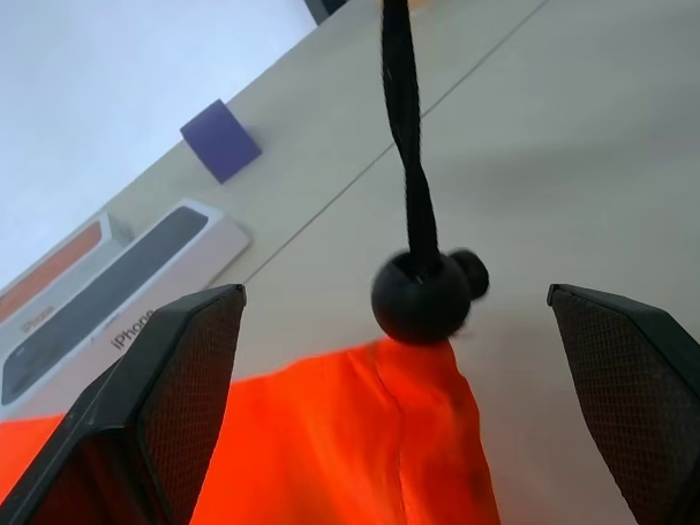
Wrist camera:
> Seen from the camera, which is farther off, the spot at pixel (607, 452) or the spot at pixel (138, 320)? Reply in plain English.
The more distant is the spot at pixel (138, 320).
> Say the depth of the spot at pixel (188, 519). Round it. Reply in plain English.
7 centimeters, roughly.
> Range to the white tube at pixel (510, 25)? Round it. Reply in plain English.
The camera can't see the white tube from here.
